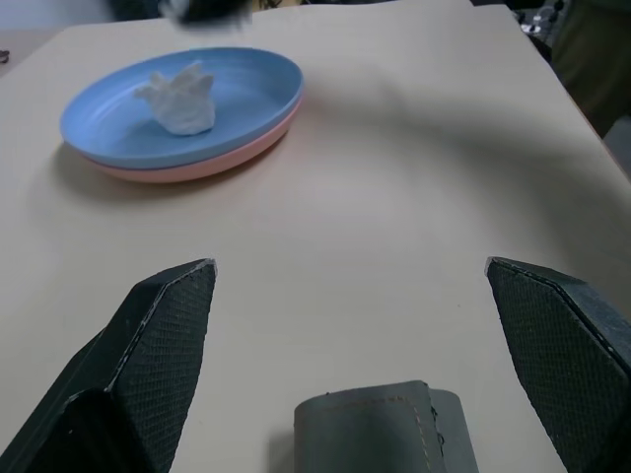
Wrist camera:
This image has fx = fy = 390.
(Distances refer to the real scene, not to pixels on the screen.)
Kindly provide the distance between pixel x=168, y=435 and pixel x=221, y=107.
31.2 centimeters.
Kindly provide the distance between pixel x=476, y=245 and pixel x=179, y=168.
19.0 centimeters.
Kindly provide the distance between pixel x=429, y=180 and pixel x=378, y=108.
10.1 centimeters.
Estimate the distance from the camera to pixel x=252, y=160.
29.5 centimeters.
Of the two, pixel x=378, y=108 and pixel x=179, y=168, which is closest to the camera?
Pixel x=179, y=168.
Compute the depth of pixel x=221, y=107 in camera coordinates.
33.9 centimeters.
What's the range from the camera to pixel x=429, y=180?
25.8 centimeters.
